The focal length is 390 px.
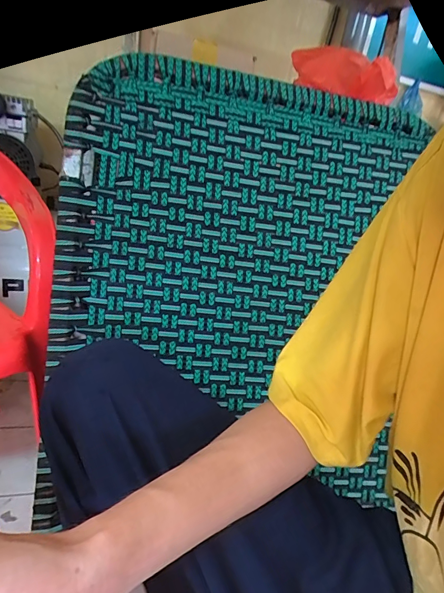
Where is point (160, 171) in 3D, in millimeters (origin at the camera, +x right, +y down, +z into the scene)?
(-91, -182, 572)

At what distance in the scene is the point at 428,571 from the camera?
0.256m

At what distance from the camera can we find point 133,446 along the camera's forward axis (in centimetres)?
31.9

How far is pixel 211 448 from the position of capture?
286mm

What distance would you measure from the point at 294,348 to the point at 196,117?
1.315ft

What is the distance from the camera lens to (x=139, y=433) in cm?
32.2

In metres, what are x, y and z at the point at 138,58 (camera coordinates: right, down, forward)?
(-0.118, -0.337, 0.554)

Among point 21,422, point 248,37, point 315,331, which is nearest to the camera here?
point 315,331

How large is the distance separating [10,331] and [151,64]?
469 mm

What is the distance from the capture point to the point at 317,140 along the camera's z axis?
637 mm

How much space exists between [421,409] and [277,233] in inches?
15.36

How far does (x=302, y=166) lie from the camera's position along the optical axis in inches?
24.70

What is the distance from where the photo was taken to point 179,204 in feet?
1.905

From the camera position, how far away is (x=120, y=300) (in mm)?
565

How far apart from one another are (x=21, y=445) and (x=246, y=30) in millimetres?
1291

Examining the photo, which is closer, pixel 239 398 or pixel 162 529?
pixel 162 529

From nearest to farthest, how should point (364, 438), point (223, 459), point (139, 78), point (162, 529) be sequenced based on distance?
point (162, 529)
point (223, 459)
point (364, 438)
point (139, 78)

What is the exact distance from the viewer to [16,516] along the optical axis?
774 millimetres

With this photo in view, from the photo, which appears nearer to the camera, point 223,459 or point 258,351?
point 223,459

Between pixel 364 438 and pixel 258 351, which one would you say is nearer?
pixel 364 438

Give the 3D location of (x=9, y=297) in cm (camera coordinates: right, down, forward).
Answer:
(-56.9, 0.2, 104.6)

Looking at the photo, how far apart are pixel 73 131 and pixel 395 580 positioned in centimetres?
62.1

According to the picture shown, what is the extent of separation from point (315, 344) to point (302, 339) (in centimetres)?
2.1
